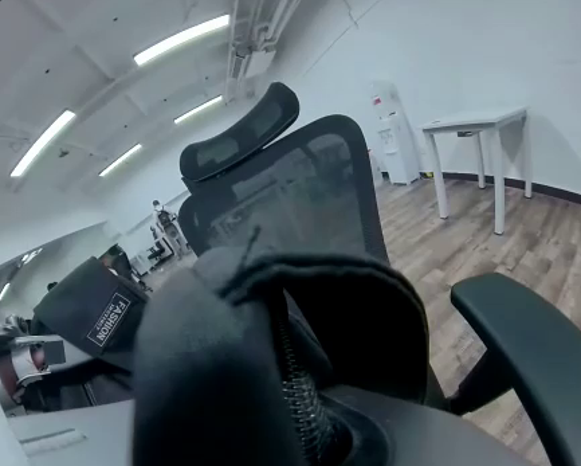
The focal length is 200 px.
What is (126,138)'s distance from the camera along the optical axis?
3.823 meters

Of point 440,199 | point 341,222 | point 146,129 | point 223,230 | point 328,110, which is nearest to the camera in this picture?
point 341,222

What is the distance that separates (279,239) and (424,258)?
4.003 feet

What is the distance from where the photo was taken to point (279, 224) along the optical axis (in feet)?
1.564

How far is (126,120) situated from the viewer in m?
3.426

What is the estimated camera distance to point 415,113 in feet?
7.104

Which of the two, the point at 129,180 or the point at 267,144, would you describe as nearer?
the point at 267,144

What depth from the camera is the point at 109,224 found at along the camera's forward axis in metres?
4.289

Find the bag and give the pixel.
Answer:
(227, 446)

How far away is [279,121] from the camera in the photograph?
0.468 meters

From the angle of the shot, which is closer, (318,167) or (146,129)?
(318,167)

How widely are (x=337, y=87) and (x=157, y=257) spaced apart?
5650mm

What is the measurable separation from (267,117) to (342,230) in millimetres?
331

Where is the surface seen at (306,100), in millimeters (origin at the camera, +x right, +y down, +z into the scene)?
(356, -2628, 3780)

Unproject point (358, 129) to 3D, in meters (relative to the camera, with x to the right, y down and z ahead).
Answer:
(0.148, -0.223, 0.420)

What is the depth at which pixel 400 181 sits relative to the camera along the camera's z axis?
2598 mm

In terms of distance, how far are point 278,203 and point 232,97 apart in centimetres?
575.4

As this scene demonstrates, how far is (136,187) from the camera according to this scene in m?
4.398
